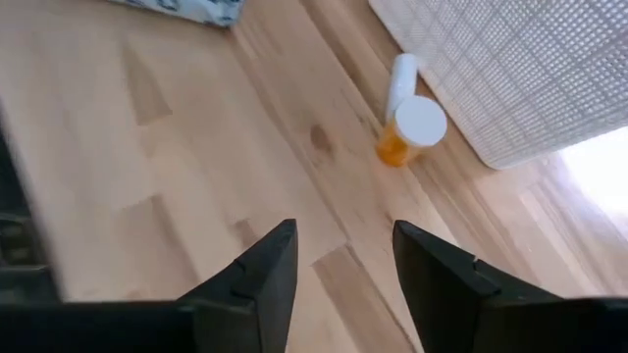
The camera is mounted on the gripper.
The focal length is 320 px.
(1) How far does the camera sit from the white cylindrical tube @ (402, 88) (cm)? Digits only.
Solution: 32.5
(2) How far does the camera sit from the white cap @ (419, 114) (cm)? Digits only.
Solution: 26.7
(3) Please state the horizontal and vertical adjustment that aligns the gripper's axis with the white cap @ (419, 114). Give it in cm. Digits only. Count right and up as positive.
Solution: 7.3, 1.2
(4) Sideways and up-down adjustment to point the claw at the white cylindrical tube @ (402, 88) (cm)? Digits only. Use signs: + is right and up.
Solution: 7.4, 2.7
